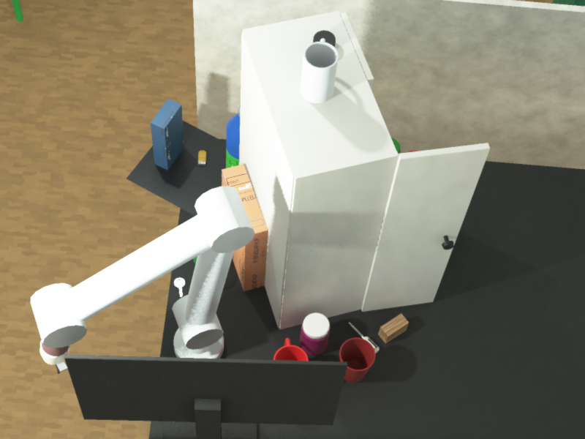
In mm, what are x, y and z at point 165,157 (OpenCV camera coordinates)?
(-334, -163, 2856)

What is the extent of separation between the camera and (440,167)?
218.3cm

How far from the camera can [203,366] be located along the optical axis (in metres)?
2.14

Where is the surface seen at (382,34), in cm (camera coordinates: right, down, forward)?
(24.0, -49.5, 290.4)

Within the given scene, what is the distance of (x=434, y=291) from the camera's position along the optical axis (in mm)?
2692

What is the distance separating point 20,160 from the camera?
13.123 ft

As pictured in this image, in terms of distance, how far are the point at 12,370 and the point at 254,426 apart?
133.2 cm

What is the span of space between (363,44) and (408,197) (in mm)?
804

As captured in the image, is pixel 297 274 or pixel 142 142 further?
pixel 142 142

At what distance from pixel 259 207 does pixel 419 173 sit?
1.595 ft

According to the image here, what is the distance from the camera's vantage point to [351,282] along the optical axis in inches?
101.36

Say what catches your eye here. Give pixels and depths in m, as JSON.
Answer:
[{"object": "mug", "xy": [319, 72], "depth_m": 2.099}, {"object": "block", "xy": [393, 328], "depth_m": 2.657}]

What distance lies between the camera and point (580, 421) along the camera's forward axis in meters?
2.61

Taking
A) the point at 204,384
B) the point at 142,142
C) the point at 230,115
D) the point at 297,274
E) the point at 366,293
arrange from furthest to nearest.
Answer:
the point at 142,142 → the point at 230,115 → the point at 366,293 → the point at 297,274 → the point at 204,384

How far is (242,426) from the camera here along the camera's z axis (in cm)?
254.4

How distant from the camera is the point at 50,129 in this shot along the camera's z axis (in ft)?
13.37

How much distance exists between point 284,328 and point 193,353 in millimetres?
240

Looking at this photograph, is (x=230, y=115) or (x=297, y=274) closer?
(x=297, y=274)
